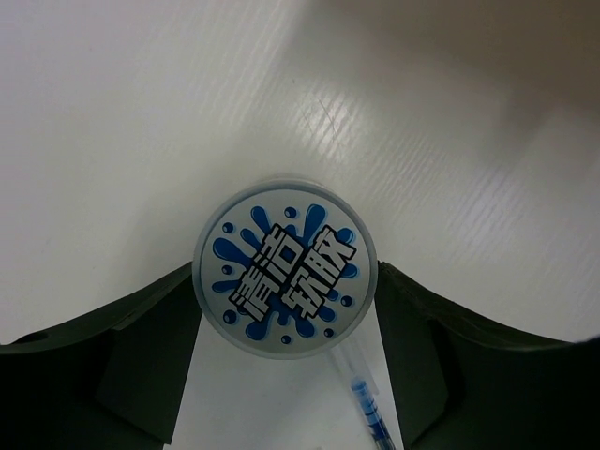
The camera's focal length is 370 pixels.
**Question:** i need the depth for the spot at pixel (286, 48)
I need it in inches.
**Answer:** 7.0 in

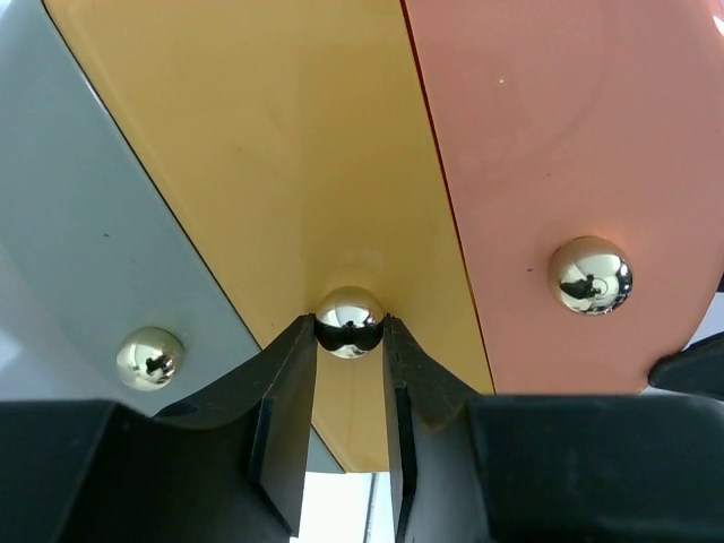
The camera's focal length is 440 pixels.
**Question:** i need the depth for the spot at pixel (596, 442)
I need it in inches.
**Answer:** 1.2 in

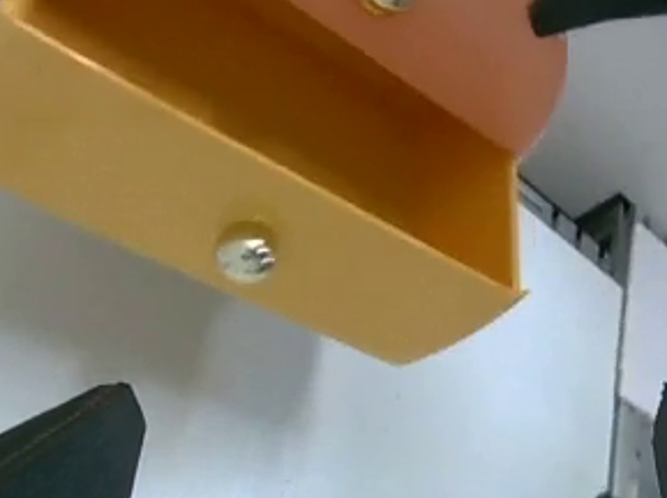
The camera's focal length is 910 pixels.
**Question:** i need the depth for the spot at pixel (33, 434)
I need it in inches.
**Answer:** 4.8 in

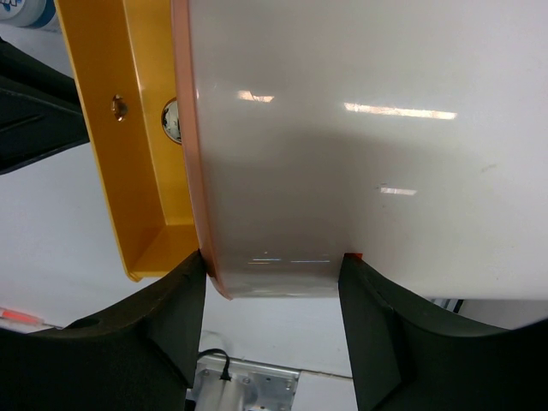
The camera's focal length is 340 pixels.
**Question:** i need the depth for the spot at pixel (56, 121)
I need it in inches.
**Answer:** 8.1 in

